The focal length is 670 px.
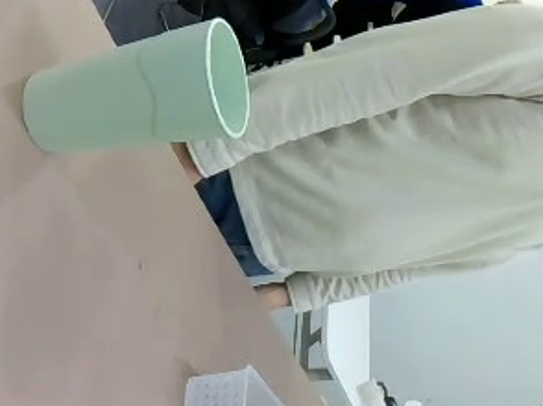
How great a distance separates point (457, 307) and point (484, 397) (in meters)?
0.898

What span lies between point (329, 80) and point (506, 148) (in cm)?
25.5

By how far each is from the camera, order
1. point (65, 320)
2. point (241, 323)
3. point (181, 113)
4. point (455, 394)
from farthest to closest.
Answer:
point (455, 394)
point (241, 323)
point (65, 320)
point (181, 113)

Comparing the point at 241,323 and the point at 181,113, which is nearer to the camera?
the point at 181,113

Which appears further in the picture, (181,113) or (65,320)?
(65,320)

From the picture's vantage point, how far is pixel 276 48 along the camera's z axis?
2.218m

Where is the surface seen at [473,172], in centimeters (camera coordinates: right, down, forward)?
(27.4, -4.3, 88.2)

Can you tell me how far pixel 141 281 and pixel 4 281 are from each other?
8.39 inches

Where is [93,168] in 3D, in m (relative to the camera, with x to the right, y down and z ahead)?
(-0.159, -0.031, 0.583)

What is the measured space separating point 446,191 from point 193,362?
1.371ft

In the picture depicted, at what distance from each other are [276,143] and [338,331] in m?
0.909

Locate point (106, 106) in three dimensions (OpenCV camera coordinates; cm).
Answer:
(-11.8, -6.9, 46.5)

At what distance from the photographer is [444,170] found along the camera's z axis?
888 millimetres

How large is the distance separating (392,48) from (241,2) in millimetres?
1545

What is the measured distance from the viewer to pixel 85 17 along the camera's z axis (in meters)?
0.590

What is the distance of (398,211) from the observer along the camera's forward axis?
92.6cm

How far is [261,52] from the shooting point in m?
2.216

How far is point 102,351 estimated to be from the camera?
22.09 inches

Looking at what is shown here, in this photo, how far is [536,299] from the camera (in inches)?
118.82

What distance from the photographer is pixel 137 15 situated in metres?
2.473

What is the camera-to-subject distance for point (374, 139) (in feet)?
2.918

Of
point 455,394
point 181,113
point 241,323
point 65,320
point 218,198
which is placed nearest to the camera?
point 181,113
